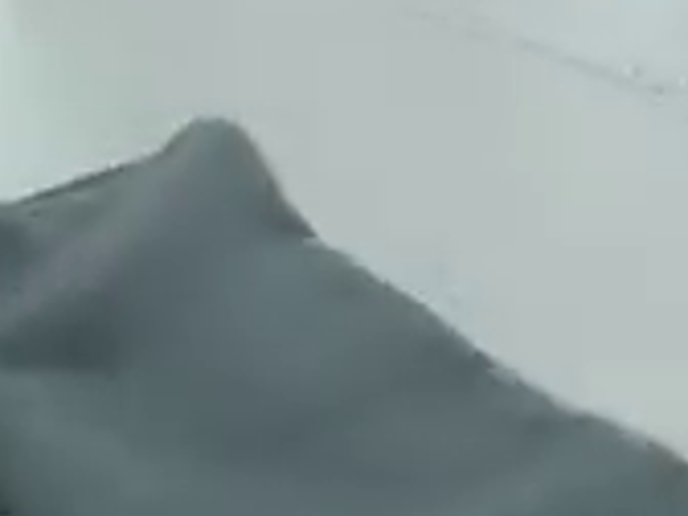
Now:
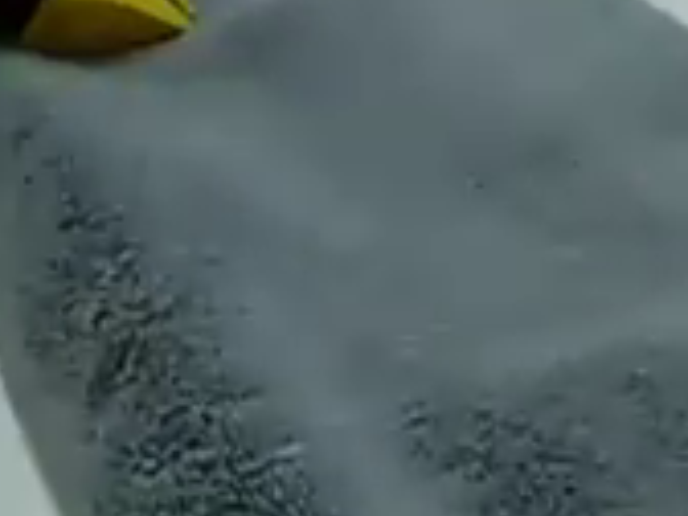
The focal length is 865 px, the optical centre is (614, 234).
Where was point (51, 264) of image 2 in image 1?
out of view
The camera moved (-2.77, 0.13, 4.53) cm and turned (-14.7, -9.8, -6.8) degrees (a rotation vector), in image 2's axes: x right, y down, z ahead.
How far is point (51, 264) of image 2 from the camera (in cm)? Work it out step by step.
Same point in image 1: out of view, so can't triangulate
Estimated depth ≈ 14.5 cm
